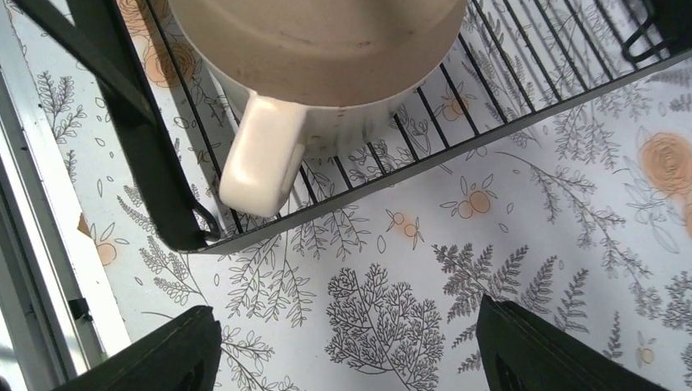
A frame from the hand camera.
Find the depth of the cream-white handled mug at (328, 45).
It's roughly 3.5 inches from the lens.

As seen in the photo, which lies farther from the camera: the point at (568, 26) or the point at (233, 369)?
The point at (568, 26).

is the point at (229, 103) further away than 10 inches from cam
No

